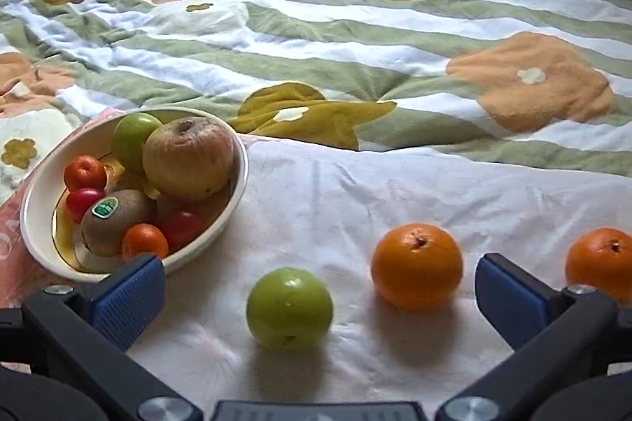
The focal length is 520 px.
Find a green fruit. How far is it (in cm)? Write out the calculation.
Location: (290, 308)
Opposite edges: (246, 309), (334, 309)
Size in pixels = 334 - 246 = 88 px
True size ≈ 5.3 cm
Depth = focal length * true size / size in pixels = 520 * 5.3 / 88 = 31.3 cm
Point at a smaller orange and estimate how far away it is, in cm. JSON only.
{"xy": [605, 263], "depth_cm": 29.6}
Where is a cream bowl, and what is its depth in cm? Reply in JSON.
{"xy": [38, 224], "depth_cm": 38.6}
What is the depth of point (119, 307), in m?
0.100
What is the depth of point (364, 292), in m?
0.344
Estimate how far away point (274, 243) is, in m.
0.384
